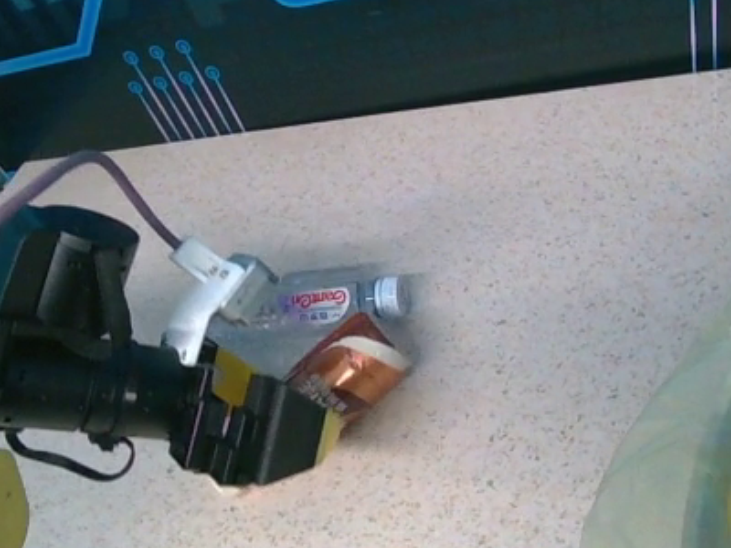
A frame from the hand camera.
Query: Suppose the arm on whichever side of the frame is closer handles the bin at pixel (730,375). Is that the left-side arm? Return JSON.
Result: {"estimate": "no"}
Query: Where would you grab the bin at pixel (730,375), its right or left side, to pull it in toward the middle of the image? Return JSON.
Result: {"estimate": "left"}
